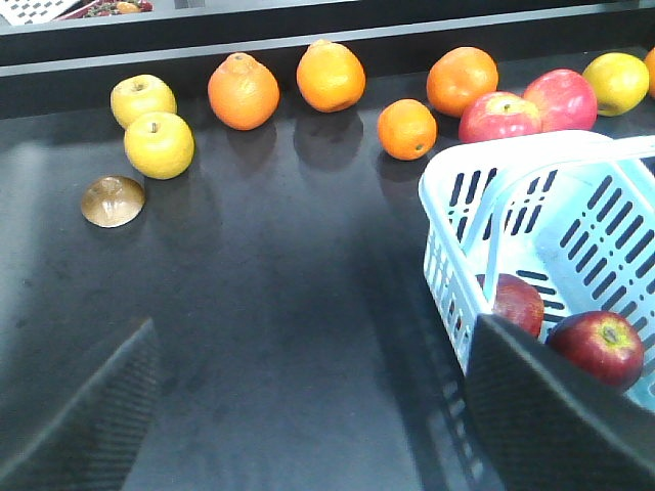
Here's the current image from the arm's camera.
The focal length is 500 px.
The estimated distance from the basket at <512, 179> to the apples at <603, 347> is 7.6 inches.
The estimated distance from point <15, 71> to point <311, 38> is 15.5 inches.
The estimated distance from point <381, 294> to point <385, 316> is 1.1 inches.
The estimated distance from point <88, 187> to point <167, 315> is 7.8 inches.
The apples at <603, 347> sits 16.4 inches from the camera.
